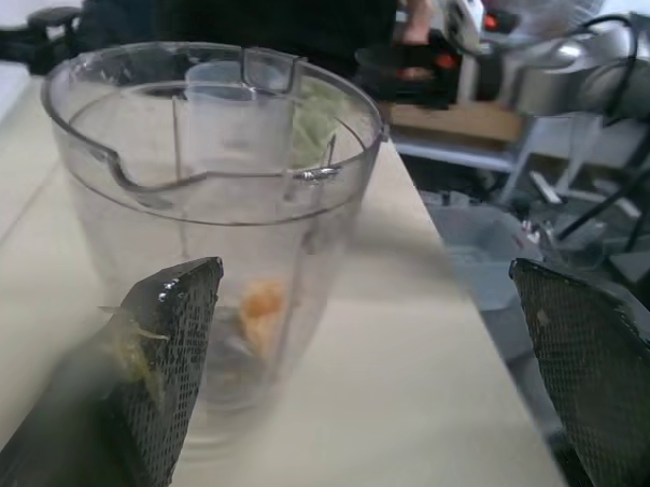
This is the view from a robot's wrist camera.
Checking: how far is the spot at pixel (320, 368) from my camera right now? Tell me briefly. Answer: Roughly 28.3 cm from the viewpoint.
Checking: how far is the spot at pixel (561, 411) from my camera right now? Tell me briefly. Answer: Roughly 7.8 cm from the viewpoint.
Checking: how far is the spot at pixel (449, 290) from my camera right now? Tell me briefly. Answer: Roughly 37.2 cm from the viewpoint.
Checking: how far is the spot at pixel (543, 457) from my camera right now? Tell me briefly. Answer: Roughly 26.1 cm from the viewpoint.
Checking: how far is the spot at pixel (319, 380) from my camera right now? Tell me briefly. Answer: Roughly 27.6 cm from the viewpoint.
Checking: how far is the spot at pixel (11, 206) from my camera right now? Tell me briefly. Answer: Roughly 34.8 cm from the viewpoint.
